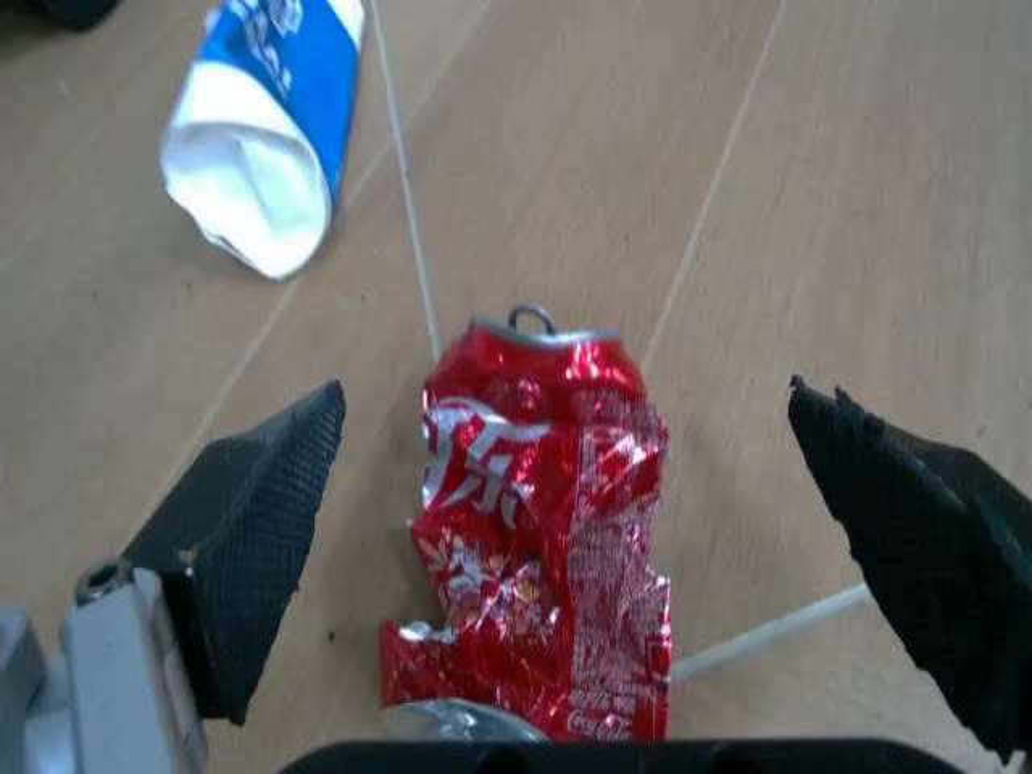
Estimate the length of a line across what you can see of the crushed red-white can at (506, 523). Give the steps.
Physical size ≈ 7.8 cm
Edge pixels: (408, 523), (650, 523)
Size in pixels = 650 − 408 = 242 px
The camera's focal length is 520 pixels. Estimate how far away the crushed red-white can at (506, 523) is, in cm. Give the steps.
Depth = focal length × physical size ÷ size in pixels = 520 × 7.8 ÷ 242 = 16.8 cm
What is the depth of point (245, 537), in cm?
8.2
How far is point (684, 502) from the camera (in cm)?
17.9
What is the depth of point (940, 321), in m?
0.193
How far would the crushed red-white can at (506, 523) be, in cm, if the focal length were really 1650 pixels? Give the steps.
Depth = focal length × physical size ÷ size in pixels = 1650 × 7.8 ÷ 242 = 53.2 cm
